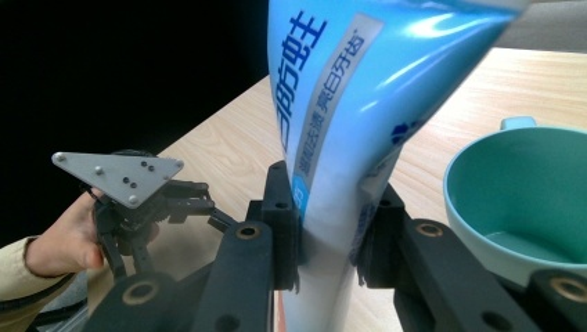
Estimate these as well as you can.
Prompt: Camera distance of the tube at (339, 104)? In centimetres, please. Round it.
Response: roughly 6 cm

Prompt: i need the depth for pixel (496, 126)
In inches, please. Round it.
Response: roughly 12 in

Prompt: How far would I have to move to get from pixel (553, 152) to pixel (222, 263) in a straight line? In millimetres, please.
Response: roughly 198 mm

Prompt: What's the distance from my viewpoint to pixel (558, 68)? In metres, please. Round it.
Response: roughly 0.33 m

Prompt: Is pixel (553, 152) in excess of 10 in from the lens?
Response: no

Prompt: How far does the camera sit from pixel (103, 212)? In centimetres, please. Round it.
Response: roughly 25 cm

